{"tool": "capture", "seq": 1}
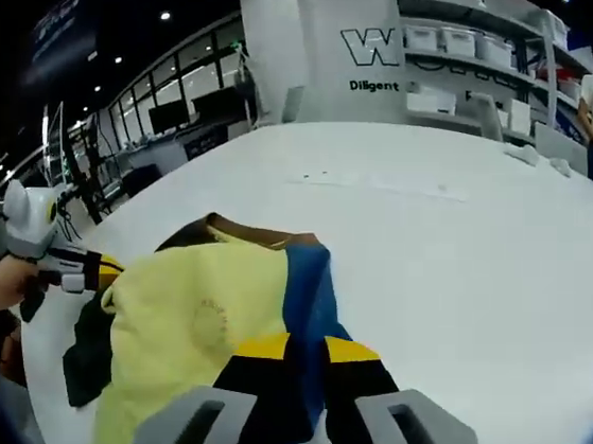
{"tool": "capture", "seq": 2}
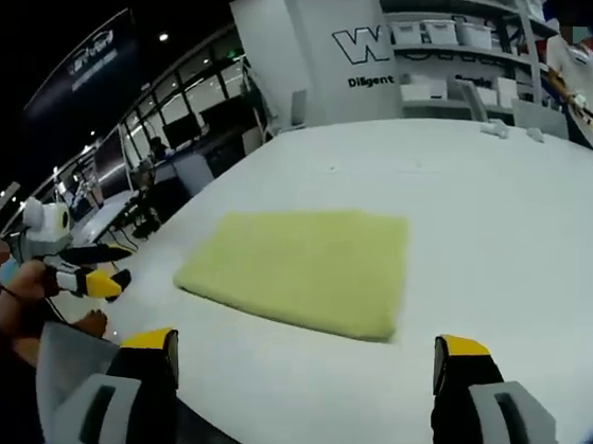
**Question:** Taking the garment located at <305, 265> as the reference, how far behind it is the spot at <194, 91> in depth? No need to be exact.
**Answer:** 3.1 m

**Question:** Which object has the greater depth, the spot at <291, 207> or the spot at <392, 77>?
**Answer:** the spot at <392, 77>

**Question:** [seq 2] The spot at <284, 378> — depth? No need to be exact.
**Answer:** 0.2 m

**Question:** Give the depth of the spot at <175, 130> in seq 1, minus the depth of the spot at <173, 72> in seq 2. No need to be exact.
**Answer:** -0.9 m

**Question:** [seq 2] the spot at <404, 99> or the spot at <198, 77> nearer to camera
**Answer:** the spot at <404, 99>

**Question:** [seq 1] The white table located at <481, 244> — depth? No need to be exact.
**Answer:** 0.2 m

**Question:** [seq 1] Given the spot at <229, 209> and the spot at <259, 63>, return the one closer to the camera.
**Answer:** the spot at <229, 209>

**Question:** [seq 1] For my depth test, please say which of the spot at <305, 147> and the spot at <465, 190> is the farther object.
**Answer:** the spot at <305, 147>

